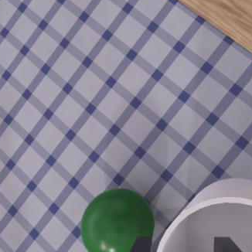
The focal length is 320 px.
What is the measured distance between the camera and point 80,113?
30.4 cm

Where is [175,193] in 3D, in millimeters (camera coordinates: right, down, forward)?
(42, 57, 268)

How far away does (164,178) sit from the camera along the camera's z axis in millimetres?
272

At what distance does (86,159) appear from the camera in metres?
0.299

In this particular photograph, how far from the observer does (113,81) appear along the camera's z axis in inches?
11.52

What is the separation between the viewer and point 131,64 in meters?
0.287

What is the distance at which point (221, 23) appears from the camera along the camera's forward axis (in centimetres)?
112.5

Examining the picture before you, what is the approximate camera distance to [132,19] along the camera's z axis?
28.9 cm

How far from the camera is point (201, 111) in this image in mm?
262

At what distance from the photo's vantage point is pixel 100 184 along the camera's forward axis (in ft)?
0.961
